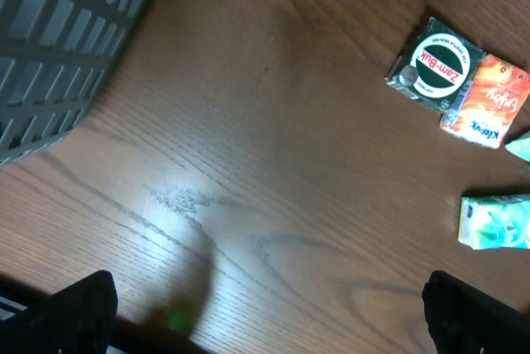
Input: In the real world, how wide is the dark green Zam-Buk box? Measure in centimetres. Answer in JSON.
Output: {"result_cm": 6.9}
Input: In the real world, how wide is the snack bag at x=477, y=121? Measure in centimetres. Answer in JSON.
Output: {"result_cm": 5.3}
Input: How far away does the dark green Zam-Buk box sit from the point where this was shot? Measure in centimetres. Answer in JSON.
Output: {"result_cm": 28.8}
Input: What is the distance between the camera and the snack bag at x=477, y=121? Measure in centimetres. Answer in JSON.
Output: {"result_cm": 29.4}
